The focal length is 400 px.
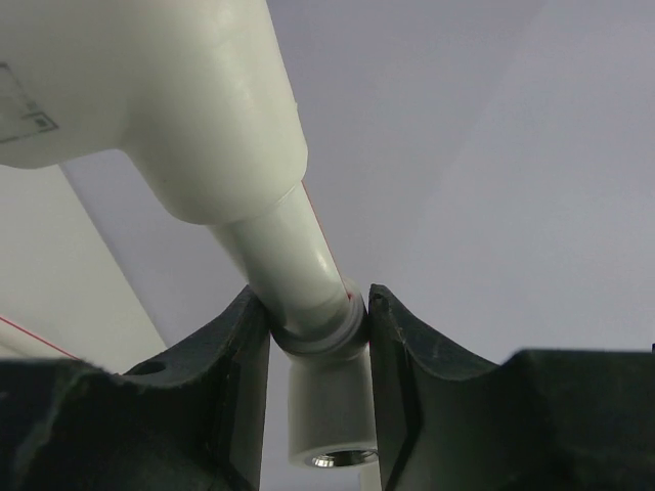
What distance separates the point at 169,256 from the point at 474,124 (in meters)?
0.534

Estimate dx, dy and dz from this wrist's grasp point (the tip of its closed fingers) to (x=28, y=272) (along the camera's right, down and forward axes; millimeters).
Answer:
(-362, 12, 333)

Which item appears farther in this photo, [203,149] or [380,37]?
[380,37]

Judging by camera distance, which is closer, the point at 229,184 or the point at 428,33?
the point at 229,184

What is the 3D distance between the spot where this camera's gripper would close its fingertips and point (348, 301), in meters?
0.022

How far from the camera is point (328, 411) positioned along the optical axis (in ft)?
0.425

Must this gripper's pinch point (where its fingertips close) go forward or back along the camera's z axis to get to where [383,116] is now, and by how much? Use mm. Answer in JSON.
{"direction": "forward", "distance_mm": 442}

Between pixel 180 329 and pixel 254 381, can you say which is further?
pixel 180 329

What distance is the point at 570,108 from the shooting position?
60.4 centimetres

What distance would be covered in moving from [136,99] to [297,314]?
0.241 ft

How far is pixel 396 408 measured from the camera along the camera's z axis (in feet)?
0.270

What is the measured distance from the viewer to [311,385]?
0.440 ft

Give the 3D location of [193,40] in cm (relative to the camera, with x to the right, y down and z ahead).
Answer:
(-2.1, -3.3, 6.3)

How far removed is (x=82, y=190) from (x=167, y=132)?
2.142 ft

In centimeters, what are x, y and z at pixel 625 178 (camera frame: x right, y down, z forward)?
(49.4, -11.5, 66.1)

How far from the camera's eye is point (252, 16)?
0.069 metres

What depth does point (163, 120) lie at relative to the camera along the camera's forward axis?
69 millimetres

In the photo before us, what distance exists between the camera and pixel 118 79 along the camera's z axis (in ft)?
0.211

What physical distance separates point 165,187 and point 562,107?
2.227 feet

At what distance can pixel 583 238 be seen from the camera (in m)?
0.707

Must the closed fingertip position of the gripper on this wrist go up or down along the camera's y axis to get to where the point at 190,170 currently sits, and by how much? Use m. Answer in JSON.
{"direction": "up", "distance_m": 0.033}

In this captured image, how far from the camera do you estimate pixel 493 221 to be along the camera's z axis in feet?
2.233

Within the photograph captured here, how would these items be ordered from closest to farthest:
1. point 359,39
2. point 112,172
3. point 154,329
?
point 359,39 < point 112,172 < point 154,329

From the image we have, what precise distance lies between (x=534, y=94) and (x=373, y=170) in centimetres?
26.2

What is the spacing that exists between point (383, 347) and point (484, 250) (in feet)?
2.156

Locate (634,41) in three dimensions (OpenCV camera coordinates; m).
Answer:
(0.436, -0.295, 0.568)

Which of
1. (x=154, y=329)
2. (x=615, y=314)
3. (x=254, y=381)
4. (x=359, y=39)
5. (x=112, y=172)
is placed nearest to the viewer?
(x=254, y=381)
